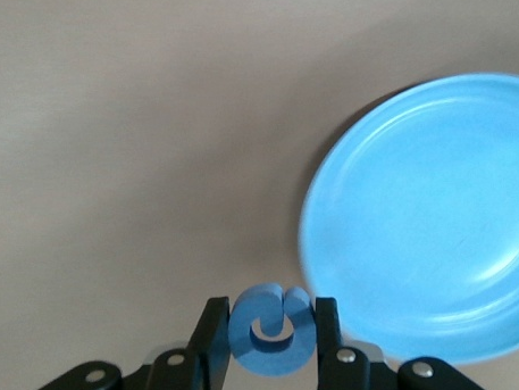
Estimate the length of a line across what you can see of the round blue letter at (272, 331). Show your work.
Actual span ≈ 3.0 cm
Edge pixels: (272, 283), (272, 375)
Apparent span = 375 − 283 = 92 px
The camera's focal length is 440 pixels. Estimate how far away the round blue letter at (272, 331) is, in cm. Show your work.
Depth = focal length × actual span / apparent span = 440 × 3.0 / 92 = 14.3 cm
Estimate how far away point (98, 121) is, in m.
0.266
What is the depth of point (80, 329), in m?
0.314
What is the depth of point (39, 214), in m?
0.285
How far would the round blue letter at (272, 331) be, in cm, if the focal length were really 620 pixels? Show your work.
Depth = focal length × actual span / apparent span = 620 × 3.0 / 92 = 20.2 cm
